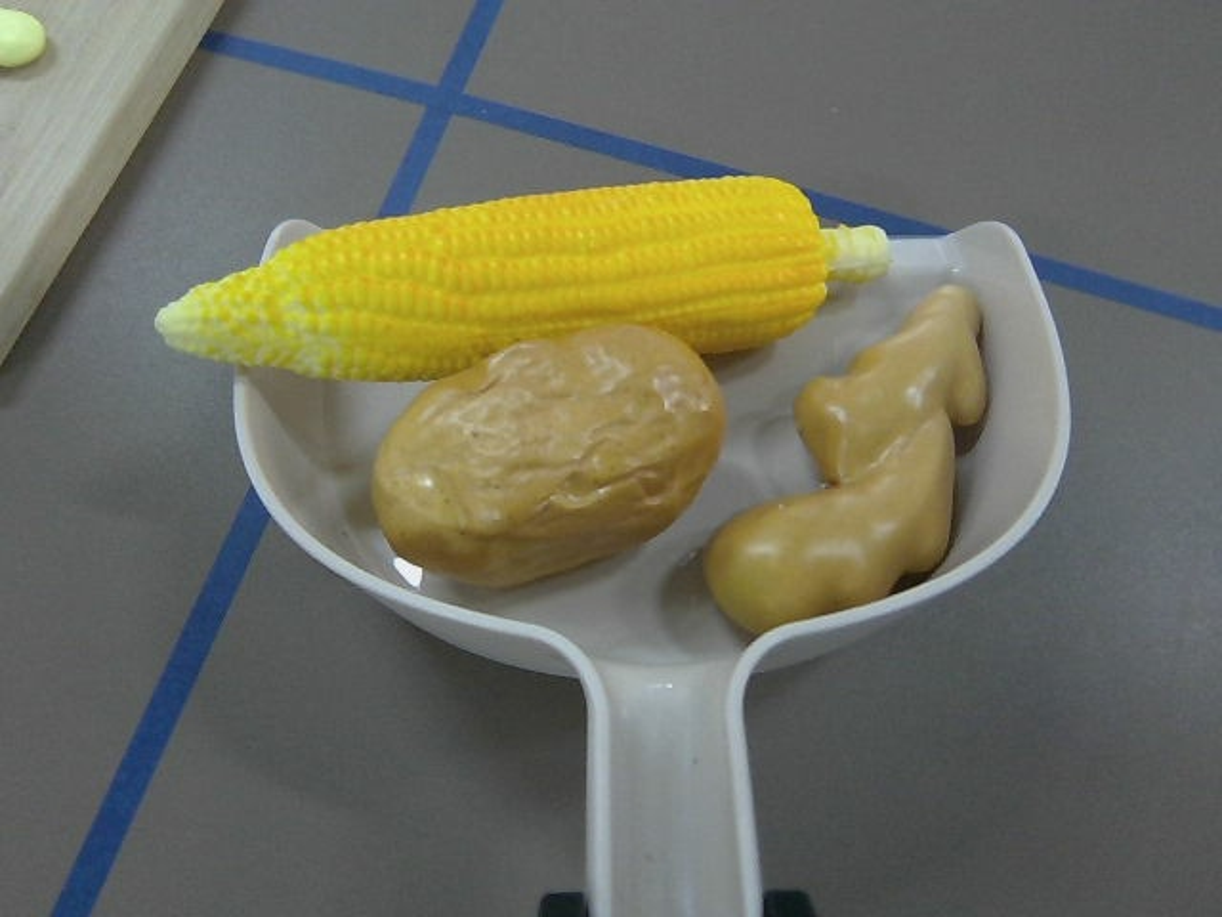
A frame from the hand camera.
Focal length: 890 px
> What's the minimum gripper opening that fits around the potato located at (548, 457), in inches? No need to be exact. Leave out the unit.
2
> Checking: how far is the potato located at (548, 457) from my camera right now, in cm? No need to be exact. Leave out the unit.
20
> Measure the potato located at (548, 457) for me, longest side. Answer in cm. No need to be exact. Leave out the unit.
9
